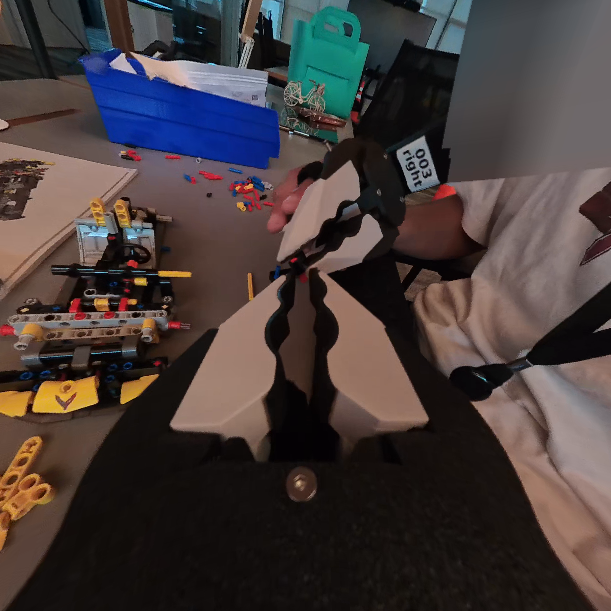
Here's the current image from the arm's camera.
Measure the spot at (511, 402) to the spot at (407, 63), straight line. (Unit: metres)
approx 1.471m

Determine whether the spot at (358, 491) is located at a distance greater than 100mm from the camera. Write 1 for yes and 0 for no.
0

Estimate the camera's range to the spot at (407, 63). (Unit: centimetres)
That's 111.8cm.

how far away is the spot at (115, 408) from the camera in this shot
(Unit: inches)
6.5in.

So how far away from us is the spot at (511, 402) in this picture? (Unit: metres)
Around 0.228m.

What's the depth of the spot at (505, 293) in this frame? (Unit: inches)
I'd estimate 10.1in.

